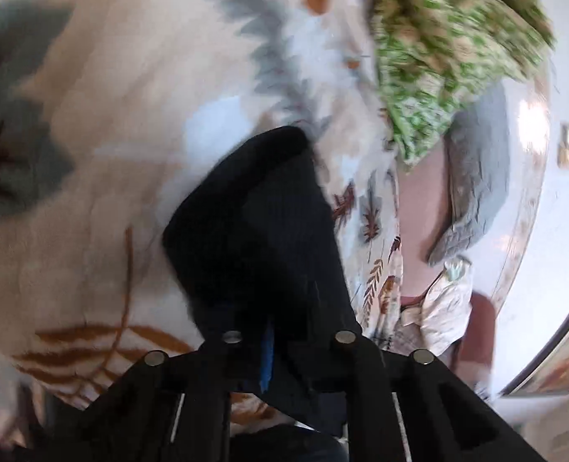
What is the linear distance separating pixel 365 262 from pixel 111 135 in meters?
0.399

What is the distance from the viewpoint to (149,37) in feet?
0.249

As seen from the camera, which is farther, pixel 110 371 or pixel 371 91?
pixel 371 91

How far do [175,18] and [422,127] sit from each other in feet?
1.707

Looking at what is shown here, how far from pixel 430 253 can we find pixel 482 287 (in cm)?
62.9

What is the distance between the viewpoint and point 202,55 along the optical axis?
0.324ft

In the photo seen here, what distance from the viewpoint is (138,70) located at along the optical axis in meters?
0.078

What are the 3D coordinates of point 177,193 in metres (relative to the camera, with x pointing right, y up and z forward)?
(-0.049, 0.017, 0.109)

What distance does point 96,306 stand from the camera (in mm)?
80

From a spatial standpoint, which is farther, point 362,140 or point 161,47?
point 362,140

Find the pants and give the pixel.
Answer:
[259, 231]

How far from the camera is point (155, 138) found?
0.094 metres

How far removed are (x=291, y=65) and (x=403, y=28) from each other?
35.8 cm

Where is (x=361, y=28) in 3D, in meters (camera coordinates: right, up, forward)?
(0.118, 0.310, 0.291)

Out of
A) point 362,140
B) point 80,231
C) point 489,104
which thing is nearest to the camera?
point 80,231

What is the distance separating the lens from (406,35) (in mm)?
320

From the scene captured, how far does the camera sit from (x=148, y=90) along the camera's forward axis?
0.278 ft

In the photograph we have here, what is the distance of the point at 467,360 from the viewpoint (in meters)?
0.796
